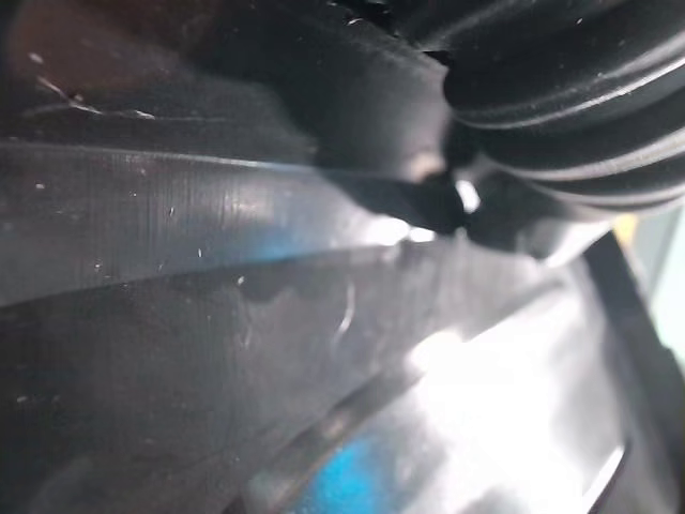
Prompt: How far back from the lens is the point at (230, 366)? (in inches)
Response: 2.5 in

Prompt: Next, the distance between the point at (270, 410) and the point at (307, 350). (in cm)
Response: 1.5 cm

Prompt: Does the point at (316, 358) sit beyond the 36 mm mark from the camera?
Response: Yep

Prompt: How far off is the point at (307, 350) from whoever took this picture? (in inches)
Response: 3.0 in

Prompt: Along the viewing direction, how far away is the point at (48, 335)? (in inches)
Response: 1.8 in

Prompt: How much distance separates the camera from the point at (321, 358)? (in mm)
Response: 80 mm

